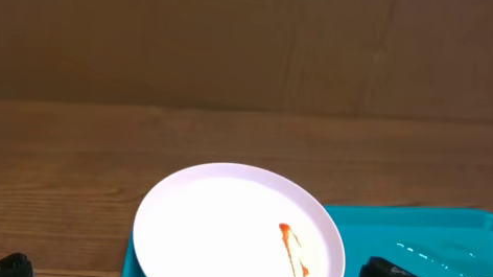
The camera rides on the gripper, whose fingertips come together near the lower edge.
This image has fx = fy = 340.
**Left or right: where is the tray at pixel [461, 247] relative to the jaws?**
right

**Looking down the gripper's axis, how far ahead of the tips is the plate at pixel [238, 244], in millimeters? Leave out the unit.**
178

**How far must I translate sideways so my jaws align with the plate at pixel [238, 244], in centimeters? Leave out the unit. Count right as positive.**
3.9

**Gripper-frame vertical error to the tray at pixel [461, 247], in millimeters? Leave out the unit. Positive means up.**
-162

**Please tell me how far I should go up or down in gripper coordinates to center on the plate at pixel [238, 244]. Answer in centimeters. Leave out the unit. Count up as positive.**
-14.6

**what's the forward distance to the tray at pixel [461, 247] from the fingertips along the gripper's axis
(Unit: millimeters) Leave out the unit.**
191

